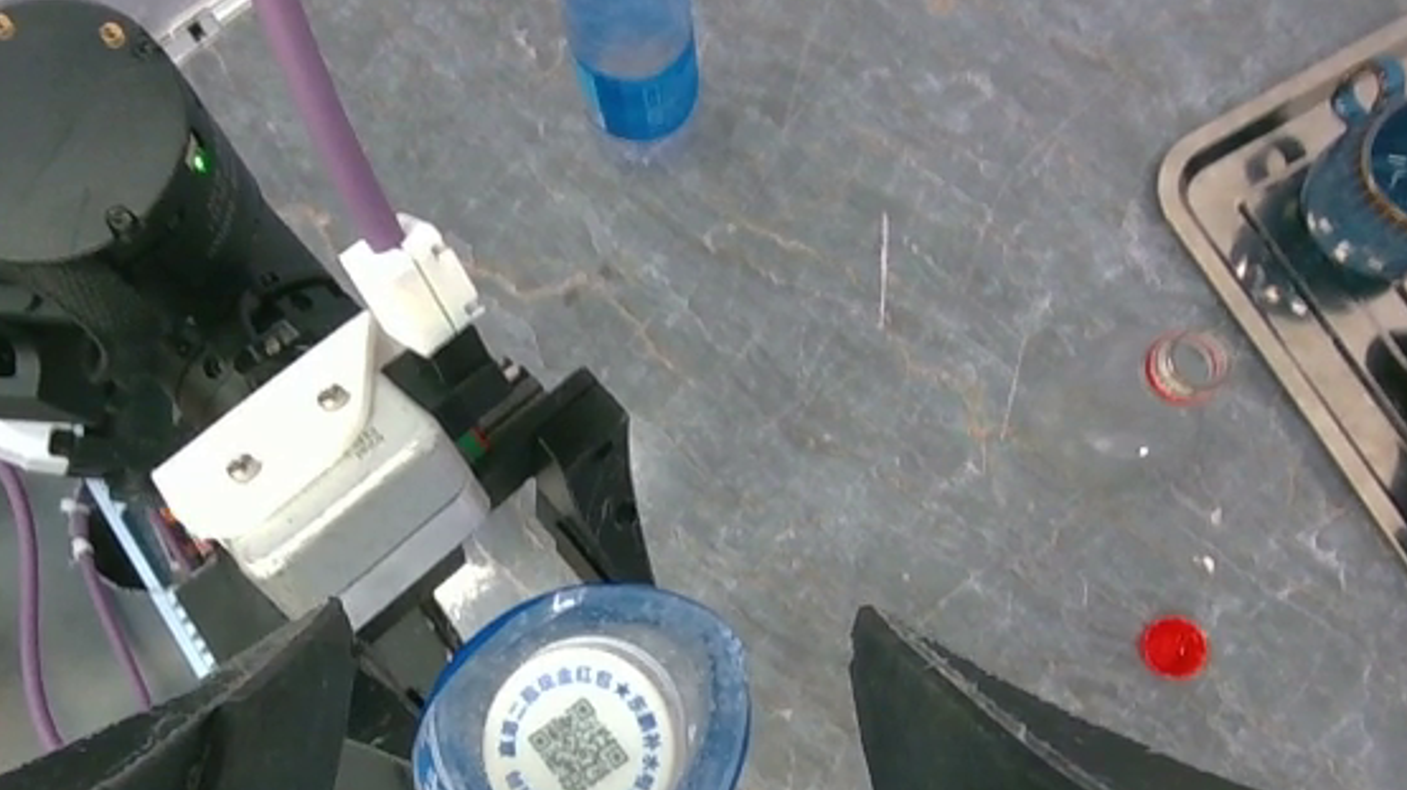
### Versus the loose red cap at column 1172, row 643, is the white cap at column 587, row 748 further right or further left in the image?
left

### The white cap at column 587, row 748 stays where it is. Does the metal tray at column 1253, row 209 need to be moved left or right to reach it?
left

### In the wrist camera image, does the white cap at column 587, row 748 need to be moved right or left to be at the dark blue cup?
right

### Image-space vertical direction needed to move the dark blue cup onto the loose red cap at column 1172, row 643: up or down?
down

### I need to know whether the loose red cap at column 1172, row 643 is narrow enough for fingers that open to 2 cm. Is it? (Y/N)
N

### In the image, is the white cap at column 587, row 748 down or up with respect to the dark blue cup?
down

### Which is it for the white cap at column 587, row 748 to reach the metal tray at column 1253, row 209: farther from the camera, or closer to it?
farther

